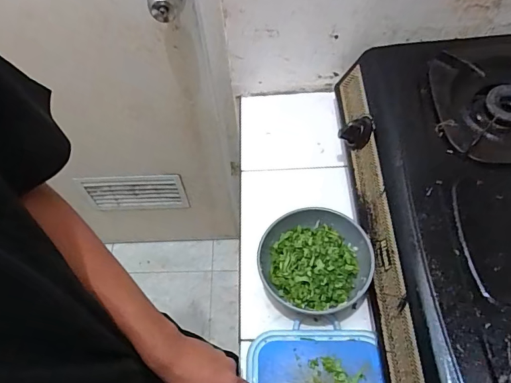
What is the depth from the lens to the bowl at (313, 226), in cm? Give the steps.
Edge pixels: (257, 263), (374, 263)
Actual size across the view ≈ 17.3 cm
Size in the image = 374 - 257 = 117 px
Focal length ≈ 410 px
Depth = focal length · actual size / size in the image = 410 · 17.3 / 117 = 60.6 cm
